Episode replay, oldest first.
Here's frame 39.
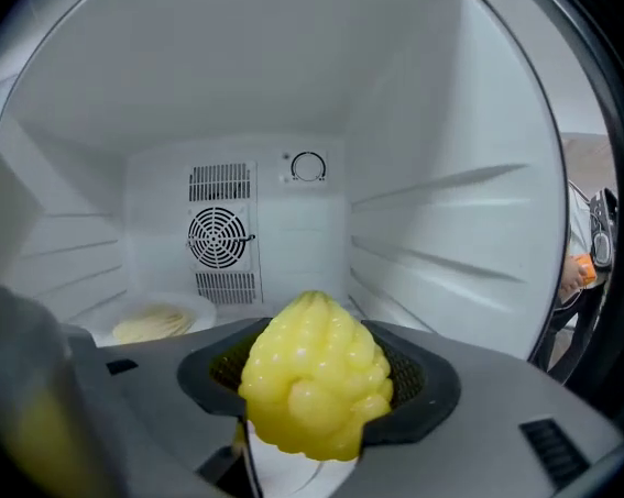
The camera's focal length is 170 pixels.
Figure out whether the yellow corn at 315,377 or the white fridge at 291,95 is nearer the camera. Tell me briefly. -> The yellow corn.
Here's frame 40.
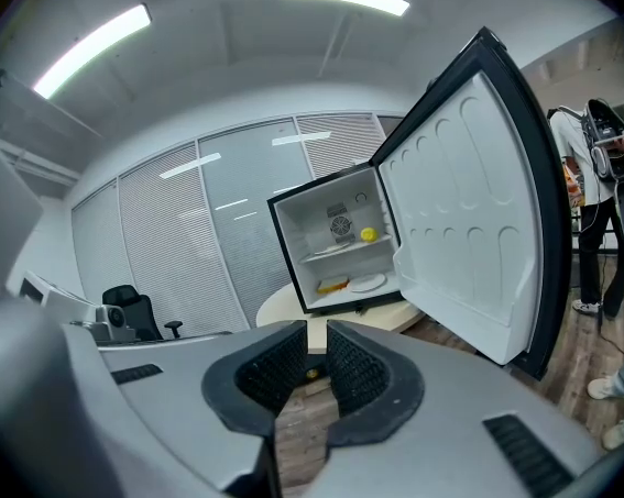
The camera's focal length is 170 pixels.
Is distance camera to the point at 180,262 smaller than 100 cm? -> No
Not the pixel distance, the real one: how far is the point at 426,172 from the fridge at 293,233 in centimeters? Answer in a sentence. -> They're about 48.9 cm apart.
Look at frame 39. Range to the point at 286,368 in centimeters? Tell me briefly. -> 7.1 cm.
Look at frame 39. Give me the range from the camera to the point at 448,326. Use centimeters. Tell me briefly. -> Close to 6.7 cm.
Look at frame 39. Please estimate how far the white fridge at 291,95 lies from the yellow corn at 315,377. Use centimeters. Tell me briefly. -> Close to 20.2 cm.
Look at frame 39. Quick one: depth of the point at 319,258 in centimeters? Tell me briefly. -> Approximately 21.6 cm.
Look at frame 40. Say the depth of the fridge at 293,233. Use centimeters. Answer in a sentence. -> It's about 64.3 cm away.
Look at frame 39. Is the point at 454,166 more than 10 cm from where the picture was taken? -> No
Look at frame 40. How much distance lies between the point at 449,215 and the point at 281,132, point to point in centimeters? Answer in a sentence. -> The distance is about 185.9 cm.
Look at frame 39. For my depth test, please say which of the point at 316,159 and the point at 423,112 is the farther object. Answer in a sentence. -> That's the point at 316,159.
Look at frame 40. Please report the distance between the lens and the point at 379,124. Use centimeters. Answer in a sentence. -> I'd estimate 172.7 cm.
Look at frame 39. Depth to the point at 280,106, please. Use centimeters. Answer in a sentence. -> The depth is 12.8 cm.
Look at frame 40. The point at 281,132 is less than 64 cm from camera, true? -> No
